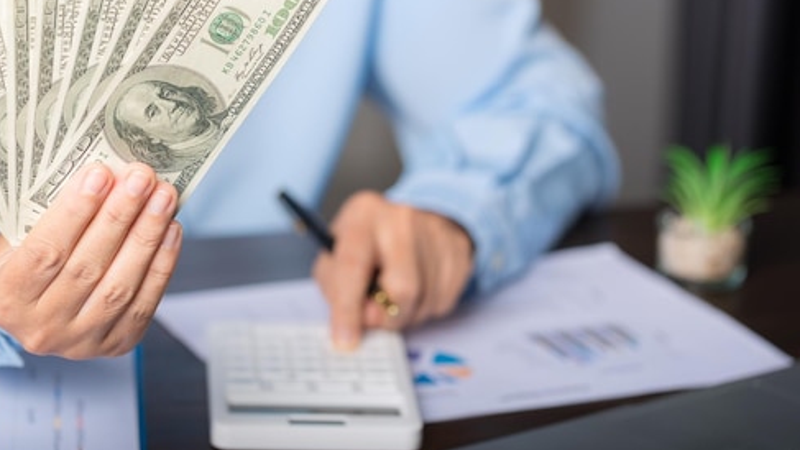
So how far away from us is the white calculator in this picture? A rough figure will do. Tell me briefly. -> About 1056 millimeters.
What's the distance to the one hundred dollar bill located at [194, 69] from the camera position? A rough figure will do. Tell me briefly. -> About 943 millimeters from the camera.
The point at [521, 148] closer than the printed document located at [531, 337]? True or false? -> false
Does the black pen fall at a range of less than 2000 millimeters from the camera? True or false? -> true
